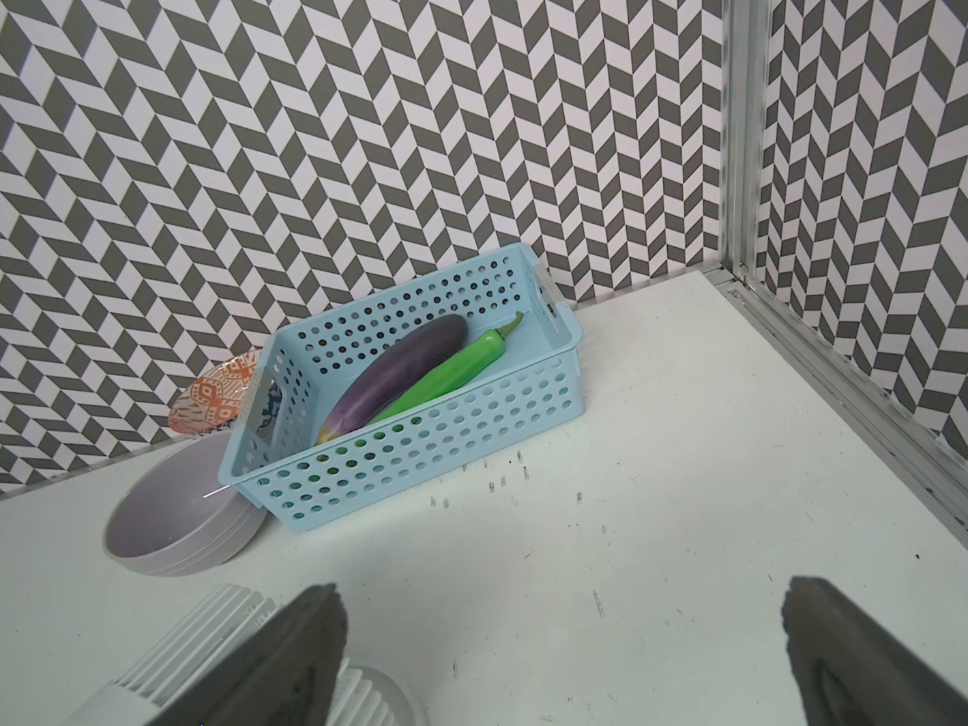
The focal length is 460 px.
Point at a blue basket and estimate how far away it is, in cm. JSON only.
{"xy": [308, 482], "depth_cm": 35.9}
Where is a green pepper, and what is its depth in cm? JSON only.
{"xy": [463, 366], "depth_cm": 46.9}
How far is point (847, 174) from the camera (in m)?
0.400
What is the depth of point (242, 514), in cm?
37.6
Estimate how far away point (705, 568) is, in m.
0.305
